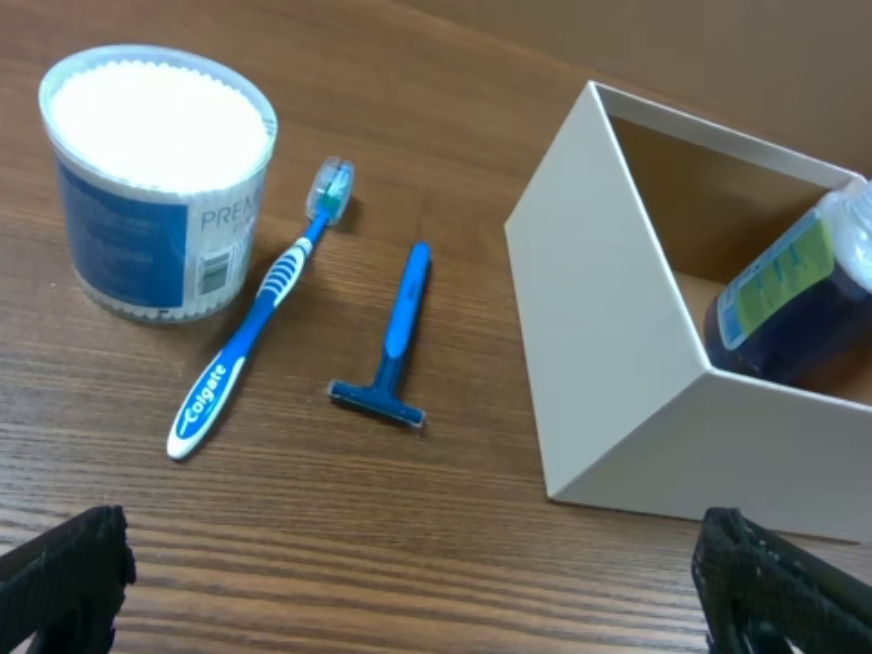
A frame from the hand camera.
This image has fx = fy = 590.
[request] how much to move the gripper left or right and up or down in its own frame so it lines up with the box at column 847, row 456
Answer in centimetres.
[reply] Move the gripper 16.7 cm right and 7.1 cm down.
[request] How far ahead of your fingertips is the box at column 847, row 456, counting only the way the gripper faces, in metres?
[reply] Approx. 0.110 m.
